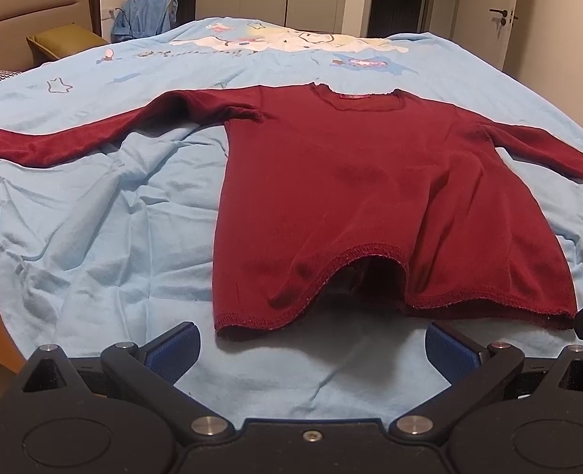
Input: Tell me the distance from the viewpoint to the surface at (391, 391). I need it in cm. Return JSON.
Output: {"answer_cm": 20.0}
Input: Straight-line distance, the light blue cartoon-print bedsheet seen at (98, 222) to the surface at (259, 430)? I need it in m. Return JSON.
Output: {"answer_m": 0.266}
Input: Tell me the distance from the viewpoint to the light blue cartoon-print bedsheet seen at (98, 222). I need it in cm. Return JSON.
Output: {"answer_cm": 26.6}
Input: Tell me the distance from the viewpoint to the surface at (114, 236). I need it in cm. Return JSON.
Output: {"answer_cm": 26.7}
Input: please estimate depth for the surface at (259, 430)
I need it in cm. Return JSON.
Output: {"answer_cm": 5.7}
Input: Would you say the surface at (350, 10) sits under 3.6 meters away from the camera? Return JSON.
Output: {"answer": true}
